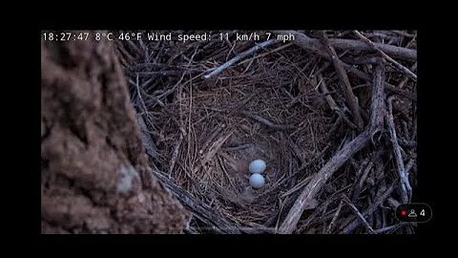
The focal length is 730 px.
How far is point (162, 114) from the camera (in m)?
3.091
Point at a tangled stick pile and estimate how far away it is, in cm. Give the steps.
Location: (285, 125)
Edge pixels: (136, 108), (414, 142)
Apparent size = √((414 − 136)² + (142 − 108)²) = 280 px
Real size ≈ 117.2 cm
Depth = focal length × real size / apparent size = 730 × 117.2 / 280 = 305.6 cm
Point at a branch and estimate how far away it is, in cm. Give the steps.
Location: (334, 161)
Edge pixels: (282, 232), (382, 85)
Apparent size = √((382 − 282)² + (232 − 85)²) = 178 px
Real size ≈ 71.5 cm
Depth = focal length × real size / apparent size = 730 × 71.5 / 178 = 293.2 cm
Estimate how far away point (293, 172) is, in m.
3.140
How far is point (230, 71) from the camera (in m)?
3.158
